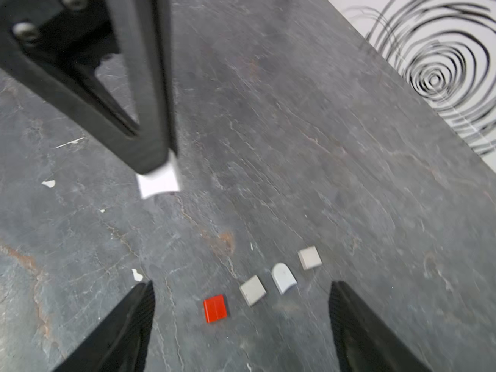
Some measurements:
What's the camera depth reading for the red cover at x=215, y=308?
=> Maybe 20.9 cm.
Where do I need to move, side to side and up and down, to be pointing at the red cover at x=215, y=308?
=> Shift it 2.3 cm to the left and 11.5 cm down.
